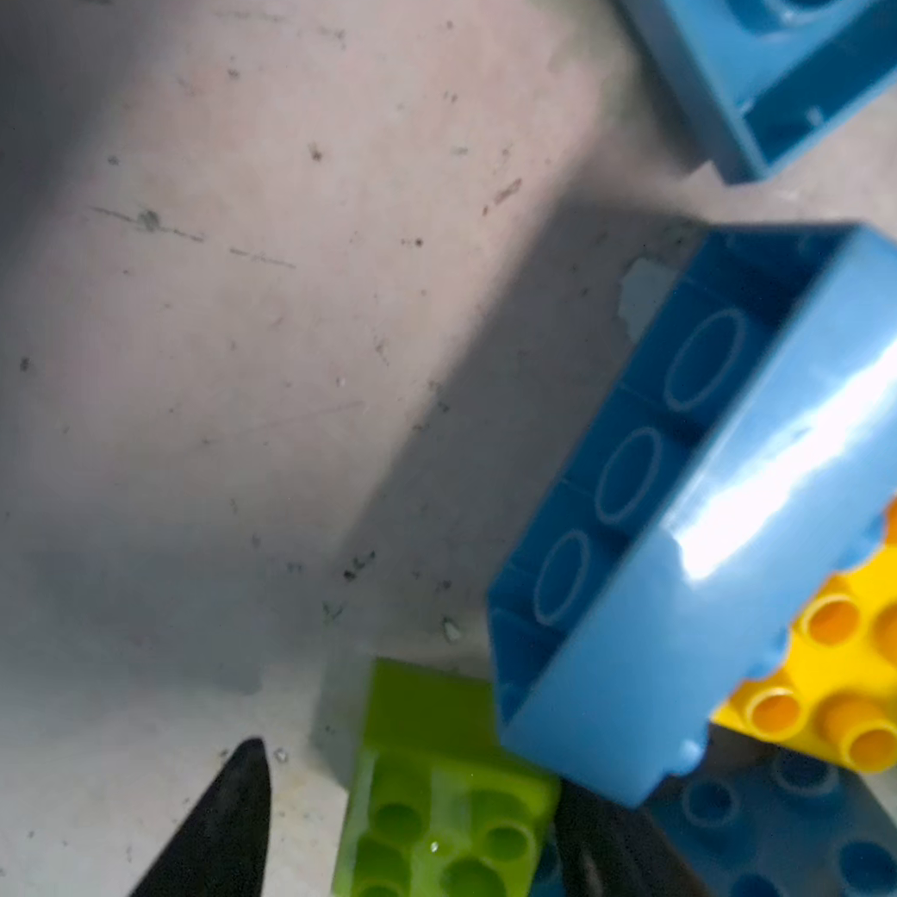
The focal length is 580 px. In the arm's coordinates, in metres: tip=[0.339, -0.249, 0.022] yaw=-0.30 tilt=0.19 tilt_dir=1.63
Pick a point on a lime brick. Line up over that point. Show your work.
Lime brick: pixel (437, 794)
Spot straight below the gripper: (405, 761)
Error right in the picture ≈ 0.006 m
Error up in the picture ≈ 0.001 m
Picture right, in the arm's axes = (cos(yaw), sin(yaw)) = (cos(-0.30), sin(-0.30)) = (0.955, -0.296)
Picture up, in the arm's axes = (-sin(yaw), cos(yaw)) = (0.296, 0.955)
Move = error right × picture right + error up × picture up = 0.006 × (0.955, -0.296) + 0.001 × (0.296, 0.955) = (0.006, -0.001) m
New position = tip + move = (0.339, -0.249) + (0.006, -0.001) = (0.345, -0.250) m
Length of the move = √(0.006² + (-0.001)²) = 0.006 m
Lined up already (within 0.02 m)? 0.006 < 0.02, so yes
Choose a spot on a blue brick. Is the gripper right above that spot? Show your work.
Blue brick: pixel (723, 507)
Spot straight below the gripper: (405, 761)
Error right in the picture ≈ 0.035 m
Error up in the picture ≈ 0.050 m
Picture right, in the arm's axes = (cos(yaw), sin(yaw)) = (cos(-0.30), sin(-0.30)) = (0.955, -0.296)
Picture up, in the arm's axes = (-sin(yaw), cos(yaw)) = (0.296, 0.955)
Move = error right × picture right + error up × picture up = 0.035 × (0.955, -0.296) + 0.050 × (0.296, 0.955) = (0.048, 0.037) m
New position = tip + move = (0.339, -0.249) + (0.048, 0.037) = (0.387, -0.212) m
Length of the move = √(0.048² + 0.037²) = 0.061 m
Lined up (within 0.02 m)? 0.061 ≥ 0.02, so no
